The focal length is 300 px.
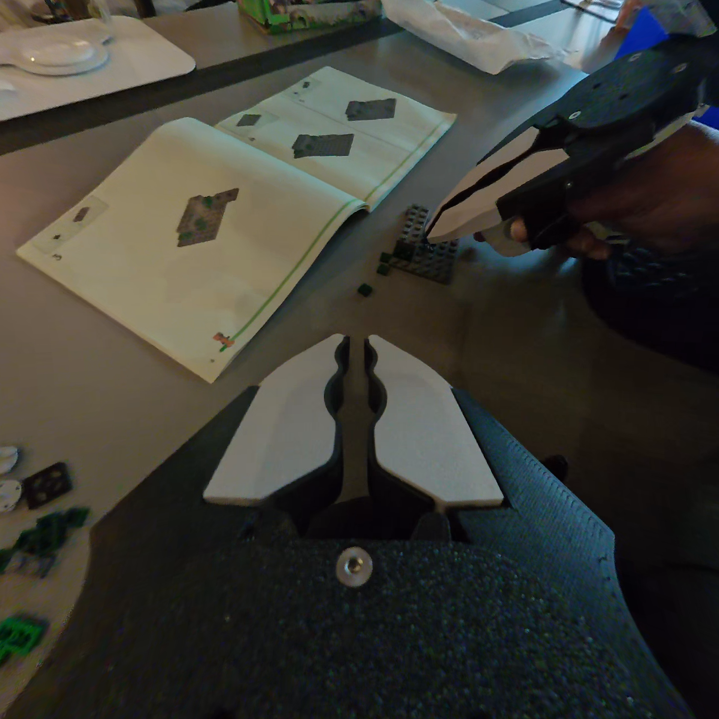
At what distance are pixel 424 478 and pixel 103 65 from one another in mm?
514

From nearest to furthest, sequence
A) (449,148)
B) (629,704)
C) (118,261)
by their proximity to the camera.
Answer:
(629,704) < (118,261) < (449,148)

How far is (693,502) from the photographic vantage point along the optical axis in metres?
0.178

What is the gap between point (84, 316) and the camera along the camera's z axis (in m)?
0.194

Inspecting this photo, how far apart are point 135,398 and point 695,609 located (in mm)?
313

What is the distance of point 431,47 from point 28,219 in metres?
0.534

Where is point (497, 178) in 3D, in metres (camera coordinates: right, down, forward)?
(0.097, -0.127, 0.211)

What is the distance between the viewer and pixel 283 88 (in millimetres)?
344

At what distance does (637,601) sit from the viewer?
0.153 metres

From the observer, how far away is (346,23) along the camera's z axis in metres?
0.441

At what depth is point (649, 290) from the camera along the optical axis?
22.6 cm

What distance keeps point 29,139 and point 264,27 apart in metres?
0.333

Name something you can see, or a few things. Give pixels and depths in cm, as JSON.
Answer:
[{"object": "white bag", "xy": [486, 39], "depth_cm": 37.9}, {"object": "grey lego plate", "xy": [431, 260], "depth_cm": 24.3}, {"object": "white tray", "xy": [99, 73], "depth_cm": 31.4}, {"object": "open instruction booklet", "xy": [233, 233], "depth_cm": 22.2}]

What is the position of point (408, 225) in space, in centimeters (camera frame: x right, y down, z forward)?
(4.2, -11.4, 25.6)

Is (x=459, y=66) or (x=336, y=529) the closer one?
(x=336, y=529)

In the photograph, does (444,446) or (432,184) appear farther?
(432,184)

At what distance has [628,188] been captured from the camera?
17.2 cm

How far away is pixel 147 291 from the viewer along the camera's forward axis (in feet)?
0.667
